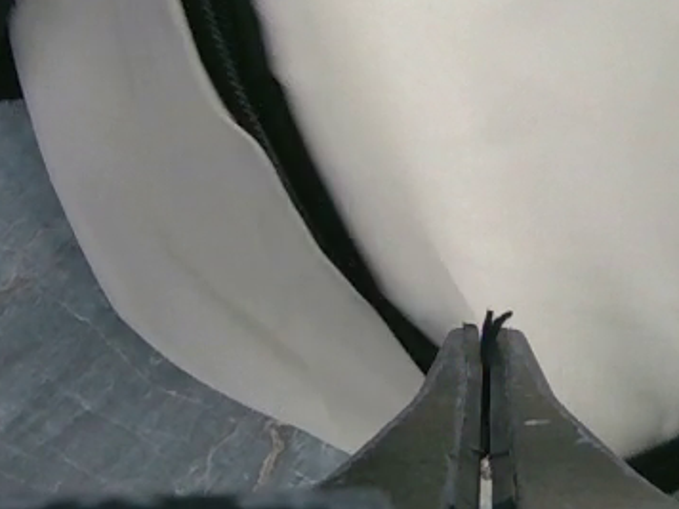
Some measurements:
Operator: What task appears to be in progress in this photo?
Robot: The gripper appears to be pulling a thin, dark piece on a pale item, possibly to open or close it.
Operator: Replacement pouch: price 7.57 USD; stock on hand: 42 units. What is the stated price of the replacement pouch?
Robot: 7.57 USD
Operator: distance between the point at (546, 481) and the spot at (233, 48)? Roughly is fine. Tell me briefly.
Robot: They're about 13 centimetres apart.
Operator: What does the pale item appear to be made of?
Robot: Fabric or a similar soft material
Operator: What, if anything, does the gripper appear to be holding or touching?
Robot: The gripper's closed jaws appear to be pinching a thin, dark strip.
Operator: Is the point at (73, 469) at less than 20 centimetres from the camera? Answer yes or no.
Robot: No.
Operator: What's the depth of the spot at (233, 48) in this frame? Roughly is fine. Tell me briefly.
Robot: 18 centimetres, roughly.
